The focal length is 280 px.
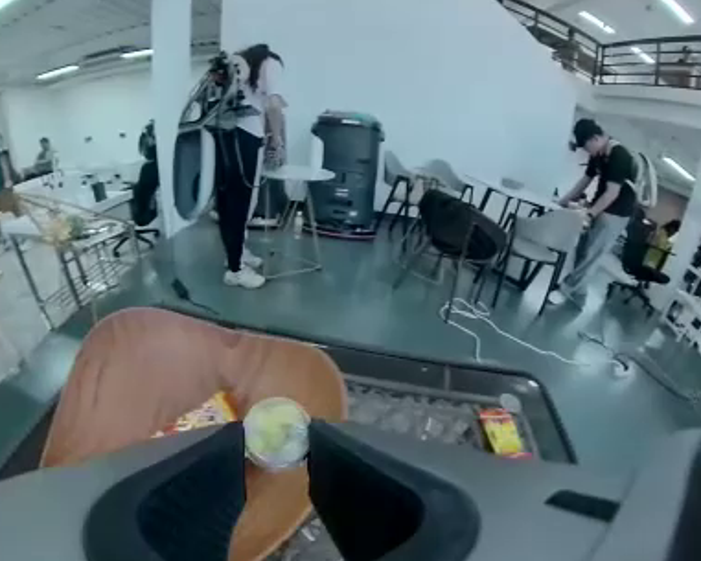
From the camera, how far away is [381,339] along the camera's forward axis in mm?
1495

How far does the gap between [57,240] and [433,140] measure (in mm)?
3251

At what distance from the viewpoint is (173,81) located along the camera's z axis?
1.64m

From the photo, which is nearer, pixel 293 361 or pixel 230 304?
pixel 293 361

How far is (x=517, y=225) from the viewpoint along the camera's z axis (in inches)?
73.08

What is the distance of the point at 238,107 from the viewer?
1.07 meters

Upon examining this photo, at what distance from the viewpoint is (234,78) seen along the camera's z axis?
1020mm

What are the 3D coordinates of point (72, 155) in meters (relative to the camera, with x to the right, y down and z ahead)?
(-6.286, -3.163, 4.161)

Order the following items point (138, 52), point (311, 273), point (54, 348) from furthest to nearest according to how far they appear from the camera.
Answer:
point (138, 52)
point (311, 273)
point (54, 348)

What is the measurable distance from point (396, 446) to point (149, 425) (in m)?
0.24

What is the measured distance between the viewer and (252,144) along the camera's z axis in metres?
1.19

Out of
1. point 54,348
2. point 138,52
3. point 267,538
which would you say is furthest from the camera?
point 138,52

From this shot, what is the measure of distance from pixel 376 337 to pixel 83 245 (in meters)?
1.47

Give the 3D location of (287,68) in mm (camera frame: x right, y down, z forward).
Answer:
(-498, -2106, 2351)

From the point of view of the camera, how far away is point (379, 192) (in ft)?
9.09

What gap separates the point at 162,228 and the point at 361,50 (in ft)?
8.98

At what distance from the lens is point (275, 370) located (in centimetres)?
24.3

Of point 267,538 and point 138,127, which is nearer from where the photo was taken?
point 267,538

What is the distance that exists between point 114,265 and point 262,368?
6.836ft

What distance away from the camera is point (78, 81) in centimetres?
346.4

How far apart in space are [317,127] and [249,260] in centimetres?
129.8

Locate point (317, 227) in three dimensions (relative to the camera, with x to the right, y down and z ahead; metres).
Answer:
(-0.288, -0.486, 2.508)
